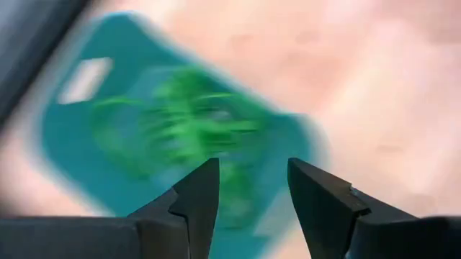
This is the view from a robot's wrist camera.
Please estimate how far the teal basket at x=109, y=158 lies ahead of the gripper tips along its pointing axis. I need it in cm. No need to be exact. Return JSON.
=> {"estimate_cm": 6}
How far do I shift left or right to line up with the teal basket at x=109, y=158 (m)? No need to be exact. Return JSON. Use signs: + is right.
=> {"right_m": -0.10}
